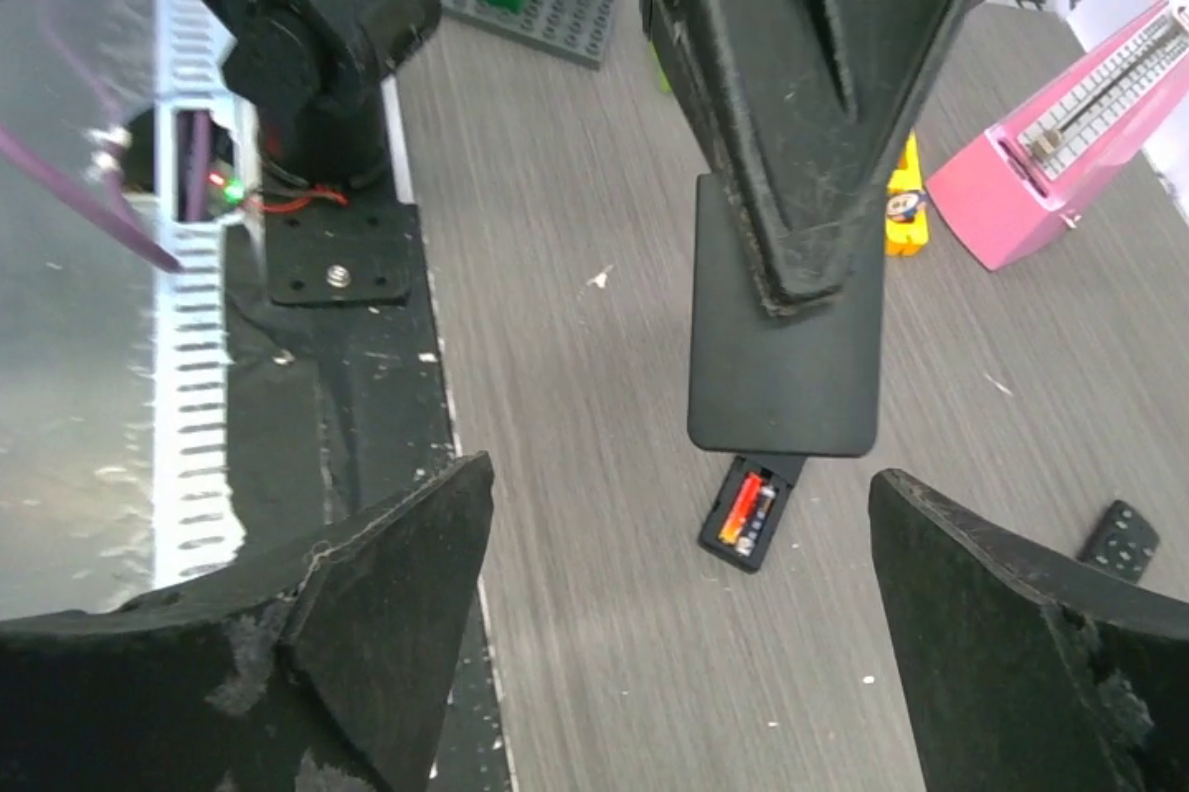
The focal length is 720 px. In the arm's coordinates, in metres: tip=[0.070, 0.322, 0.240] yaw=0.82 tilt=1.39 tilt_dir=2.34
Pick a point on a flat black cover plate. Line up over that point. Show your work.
Flat black cover plate: at (785, 347)
Where the gripper would land: (544, 653)
Gap right in the picture ≈ 0.014 m
Gap up in the picture ≈ 0.019 m
Picture right, in the arm's axes = (cos(yaw), sin(yaw)) = (cos(0.82), sin(0.82)) = (0.682, 0.731)
Picture up, in the arm's axes = (-sin(yaw), cos(yaw)) = (-0.731, 0.682)
Move = gap right · picture right + gap up · picture up = 0.014 · (0.682, 0.731) + 0.019 · (-0.731, 0.682) = (-0.004, 0.023) m
New position = tip + move = (0.070, 0.322) + (-0.004, 0.023) = (0.066, 0.345) m
Distance to move = √((-0.004)² + 0.023²) = 0.023 m
Lined up already (within 0.02 m)? 0.023 ≥ 0.02, so no
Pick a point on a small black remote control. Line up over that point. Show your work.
Small black remote control: at (727, 532)
Where the gripper would land: (544, 653)
Gap right in the picture ≈ 0.091 m
Gap up in the picture ≈ 0.067 m
Picture right, in the arm's axes = (cos(yaw), sin(yaw)) = (cos(0.82), sin(0.82)) = (0.682, 0.731)
Picture up, in the arm's axes = (-sin(yaw), cos(yaw)) = (-0.731, 0.682)
Move = gap right · picture right + gap up · picture up = 0.091 · (0.682, 0.731) + 0.067 · (-0.731, 0.682) = (0.013, 0.112) m
New position = tip + move = (0.070, 0.322) + (0.013, 0.112) = (0.083, 0.434) m
Distance to move = √(0.013² + 0.112²) = 0.113 m
Lined up already (within 0.02 m)? 0.113 ≥ 0.02, so no
